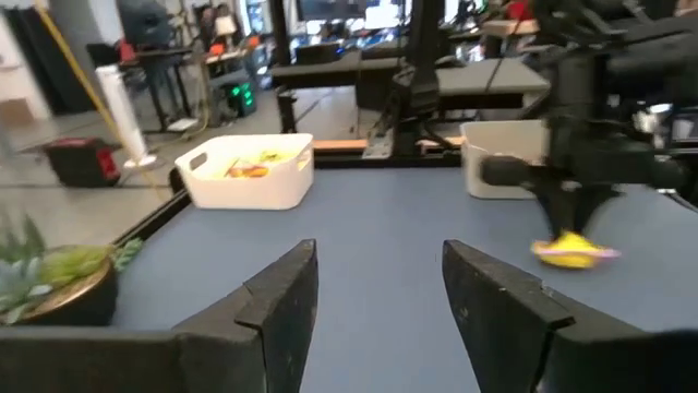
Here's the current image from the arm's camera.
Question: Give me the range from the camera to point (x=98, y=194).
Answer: 2809 millimeters

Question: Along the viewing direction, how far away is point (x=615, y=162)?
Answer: 303 millimeters

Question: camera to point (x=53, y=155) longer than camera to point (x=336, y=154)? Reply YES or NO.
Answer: YES

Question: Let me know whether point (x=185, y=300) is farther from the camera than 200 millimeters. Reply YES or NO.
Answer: YES

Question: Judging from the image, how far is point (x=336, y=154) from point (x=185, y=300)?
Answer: 405 millimeters

